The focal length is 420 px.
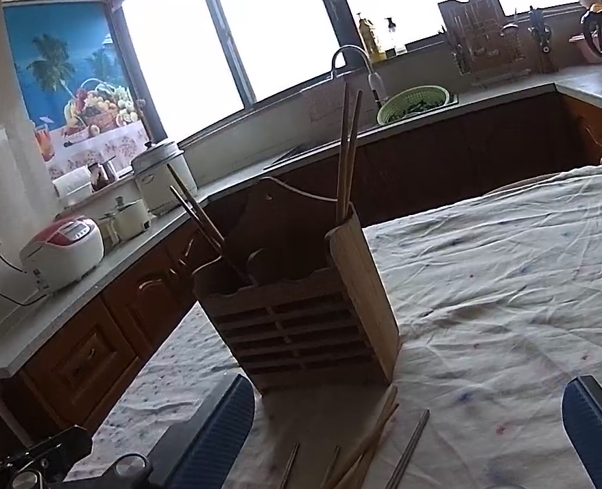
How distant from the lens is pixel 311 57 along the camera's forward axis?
215.2cm

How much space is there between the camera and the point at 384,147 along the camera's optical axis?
145.8 centimetres

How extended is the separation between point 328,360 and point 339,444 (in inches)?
2.96

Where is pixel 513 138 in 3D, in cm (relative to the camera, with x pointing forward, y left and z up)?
(127.6, -70.4, 37.2)

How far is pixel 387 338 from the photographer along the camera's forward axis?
1.180 feet

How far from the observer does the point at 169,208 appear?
75.45 inches

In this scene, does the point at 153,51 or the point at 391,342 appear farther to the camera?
the point at 153,51

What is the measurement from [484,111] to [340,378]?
4.016ft

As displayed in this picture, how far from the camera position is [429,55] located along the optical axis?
5.702ft

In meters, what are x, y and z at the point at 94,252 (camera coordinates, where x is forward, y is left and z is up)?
(1.400, 0.757, -0.020)

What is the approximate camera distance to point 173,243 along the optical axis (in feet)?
5.125

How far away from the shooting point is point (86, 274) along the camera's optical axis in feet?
4.577

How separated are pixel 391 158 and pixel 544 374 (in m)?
1.278

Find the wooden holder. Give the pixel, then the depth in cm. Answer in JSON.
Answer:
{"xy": [306, 318], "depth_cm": 33.9}

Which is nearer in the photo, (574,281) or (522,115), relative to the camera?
(574,281)

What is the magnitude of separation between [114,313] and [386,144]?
1.077 m

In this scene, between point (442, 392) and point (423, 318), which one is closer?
point (442, 392)

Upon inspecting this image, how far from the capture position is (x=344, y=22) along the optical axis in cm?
199.3
